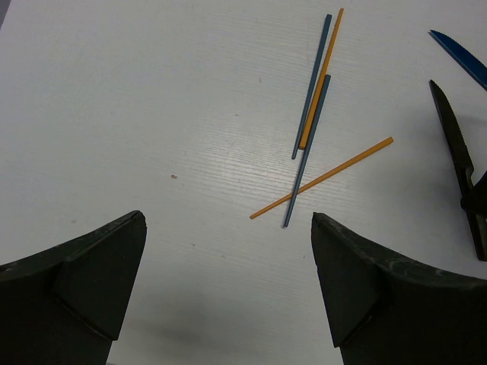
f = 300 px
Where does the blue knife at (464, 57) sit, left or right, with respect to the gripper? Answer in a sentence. The blue knife at (464, 57) is positioned to the gripper's right.
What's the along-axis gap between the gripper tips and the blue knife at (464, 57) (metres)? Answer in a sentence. The axial distance from the jaws to the blue knife at (464, 57) is 0.270 metres.
